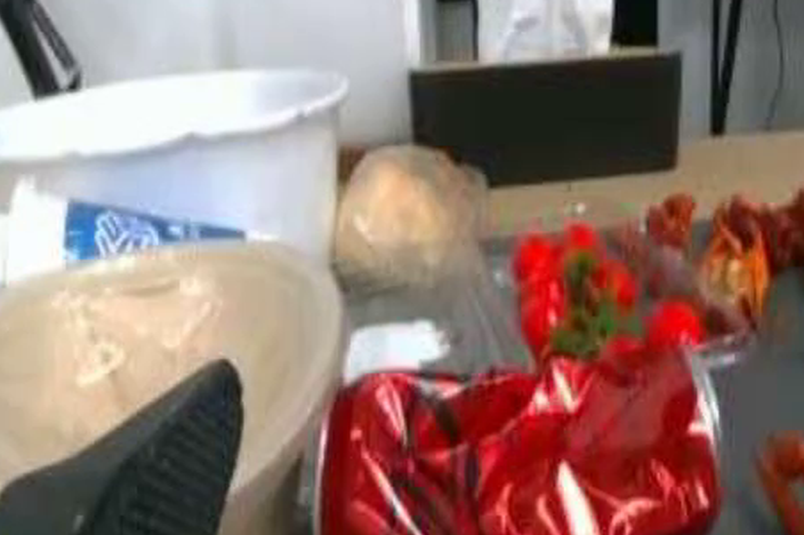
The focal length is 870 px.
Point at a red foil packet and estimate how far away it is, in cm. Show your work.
Location: (523, 484)
Edge pixels: (313, 499), (715, 464)
Apparent size = sqrt((715 - 313)^2 + (499 - 464)^2) = 404 px
Real size ≈ 12.6 cm
Distance = focal length * real size / apparent size = 870 * 12.6 / 404 = 27.1 cm
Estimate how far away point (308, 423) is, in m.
0.233
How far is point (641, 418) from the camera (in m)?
0.286
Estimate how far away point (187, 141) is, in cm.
43.1
